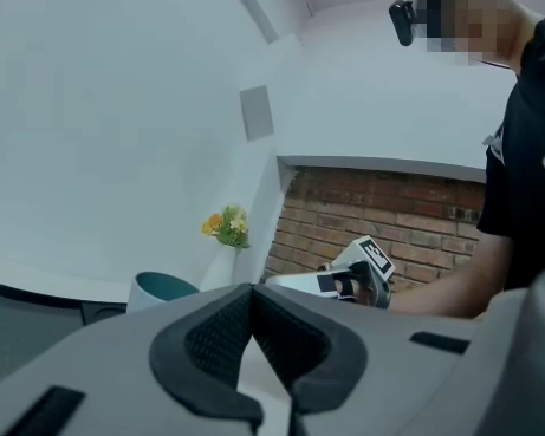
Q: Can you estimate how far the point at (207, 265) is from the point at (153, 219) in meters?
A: approx. 0.298 m
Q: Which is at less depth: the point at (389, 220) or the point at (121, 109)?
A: the point at (121, 109)
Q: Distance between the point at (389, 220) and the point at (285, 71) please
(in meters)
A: approx. 0.781 m
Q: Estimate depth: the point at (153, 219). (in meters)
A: approx. 0.477 m
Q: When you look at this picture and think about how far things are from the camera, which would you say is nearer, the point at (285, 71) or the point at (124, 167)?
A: the point at (124, 167)
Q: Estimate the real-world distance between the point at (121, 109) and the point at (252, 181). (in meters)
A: approx. 0.500 m
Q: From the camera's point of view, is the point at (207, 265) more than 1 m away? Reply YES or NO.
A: NO
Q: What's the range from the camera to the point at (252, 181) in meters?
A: approx. 0.677 m
